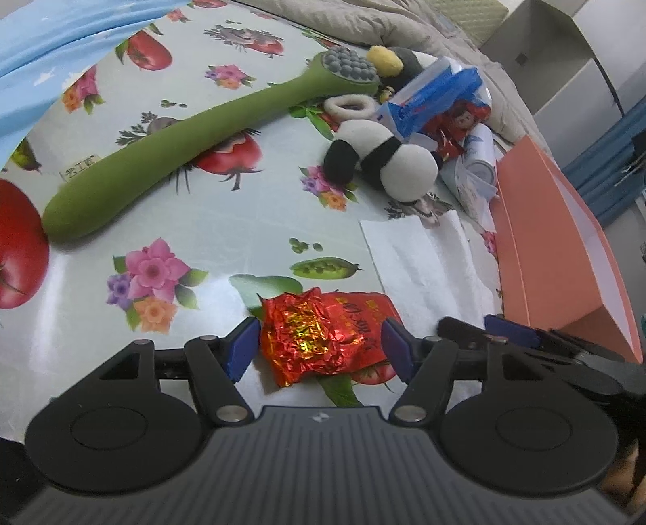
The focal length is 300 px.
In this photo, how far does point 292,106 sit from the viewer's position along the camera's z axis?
0.310 m

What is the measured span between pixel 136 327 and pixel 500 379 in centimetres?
16.7

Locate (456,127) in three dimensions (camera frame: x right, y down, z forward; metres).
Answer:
(0.169, -0.159, 0.330)

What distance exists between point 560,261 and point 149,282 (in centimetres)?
36.5

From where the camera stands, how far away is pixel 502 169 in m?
0.422

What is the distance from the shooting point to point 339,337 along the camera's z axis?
154 millimetres

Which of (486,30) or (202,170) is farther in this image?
(486,30)

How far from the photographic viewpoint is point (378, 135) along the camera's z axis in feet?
0.844

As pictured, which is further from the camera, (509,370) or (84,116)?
(84,116)

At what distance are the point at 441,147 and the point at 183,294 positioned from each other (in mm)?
313

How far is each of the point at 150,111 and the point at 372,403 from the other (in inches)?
11.56

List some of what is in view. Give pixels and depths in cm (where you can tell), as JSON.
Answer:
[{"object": "crumpled red foil packet", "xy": [318, 336], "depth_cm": 15.0}, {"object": "panda plush", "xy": [386, 156], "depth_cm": 25.9}, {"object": "long green plush stick", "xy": [160, 160], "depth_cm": 17.6}, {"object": "white roll", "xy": [480, 160], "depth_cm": 38.0}, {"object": "white hair ring", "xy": [350, 107]}, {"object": "flowered tablecloth", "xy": [227, 227], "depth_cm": 19.7}]

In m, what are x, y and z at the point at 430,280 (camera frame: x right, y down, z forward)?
(0.100, 0.024, 0.265)

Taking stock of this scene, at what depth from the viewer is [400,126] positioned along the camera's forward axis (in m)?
0.314

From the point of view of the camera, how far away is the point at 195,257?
0.579 feet

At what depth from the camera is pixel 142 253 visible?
0.161 m

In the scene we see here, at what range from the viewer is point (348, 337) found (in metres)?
0.156

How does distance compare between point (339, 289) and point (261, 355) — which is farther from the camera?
point (339, 289)
